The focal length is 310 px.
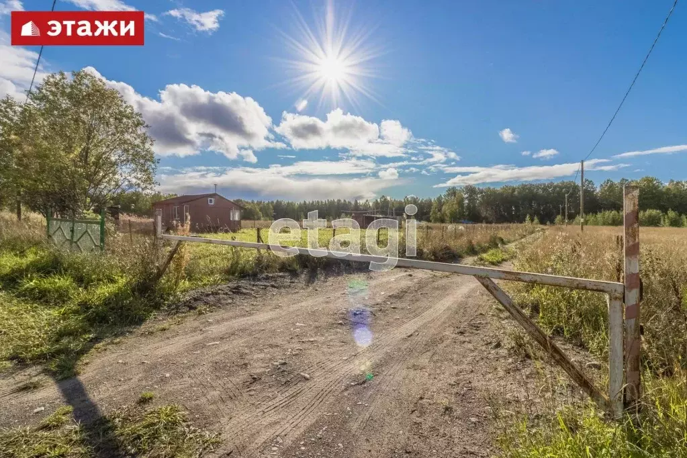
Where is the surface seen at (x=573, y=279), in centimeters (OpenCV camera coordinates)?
(176, 38, 239)

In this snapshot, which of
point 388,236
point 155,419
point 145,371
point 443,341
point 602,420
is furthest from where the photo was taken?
point 388,236

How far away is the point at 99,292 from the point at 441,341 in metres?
6.46

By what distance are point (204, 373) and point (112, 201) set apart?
26.9m

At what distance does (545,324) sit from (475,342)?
123 centimetres

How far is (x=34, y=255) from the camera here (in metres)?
8.89

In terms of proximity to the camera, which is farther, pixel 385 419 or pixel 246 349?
pixel 246 349

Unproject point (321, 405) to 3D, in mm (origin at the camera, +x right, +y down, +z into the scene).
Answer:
(-218, 1739, 3066)

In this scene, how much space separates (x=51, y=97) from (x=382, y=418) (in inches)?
1109

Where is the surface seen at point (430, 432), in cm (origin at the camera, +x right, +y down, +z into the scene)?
(75, 176, 271)

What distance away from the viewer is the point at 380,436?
2656mm

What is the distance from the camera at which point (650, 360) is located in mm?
3213

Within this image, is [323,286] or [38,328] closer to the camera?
[38,328]

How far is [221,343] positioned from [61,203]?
25.2 m

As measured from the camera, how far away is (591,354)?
12.8ft

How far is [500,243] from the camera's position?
19.9 metres

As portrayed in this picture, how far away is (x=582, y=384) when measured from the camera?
7.75 feet

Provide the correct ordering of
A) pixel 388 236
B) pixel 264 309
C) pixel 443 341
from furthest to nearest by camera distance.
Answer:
1. pixel 388 236
2. pixel 264 309
3. pixel 443 341

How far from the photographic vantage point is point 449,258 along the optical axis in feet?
42.5

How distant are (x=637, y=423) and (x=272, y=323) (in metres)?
4.53

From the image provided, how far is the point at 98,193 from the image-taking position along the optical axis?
23016mm

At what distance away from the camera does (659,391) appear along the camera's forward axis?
101 inches

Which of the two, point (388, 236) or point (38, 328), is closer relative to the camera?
point (38, 328)
